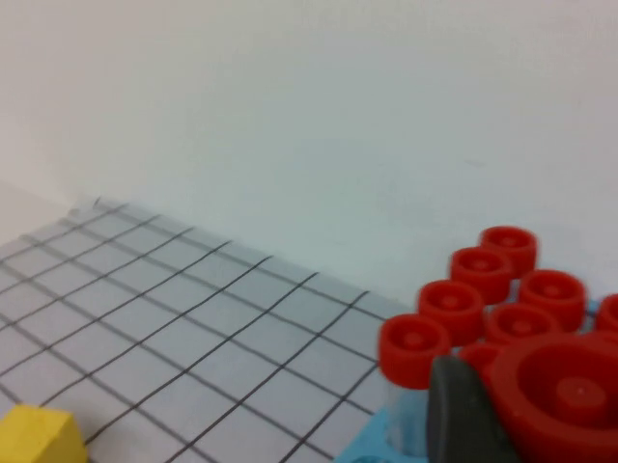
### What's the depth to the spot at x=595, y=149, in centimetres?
30.3

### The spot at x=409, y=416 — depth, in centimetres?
23.2

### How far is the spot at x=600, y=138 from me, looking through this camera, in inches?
11.8

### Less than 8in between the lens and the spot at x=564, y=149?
No.

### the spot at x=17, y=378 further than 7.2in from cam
Yes.

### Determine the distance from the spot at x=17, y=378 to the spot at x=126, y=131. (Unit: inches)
8.8

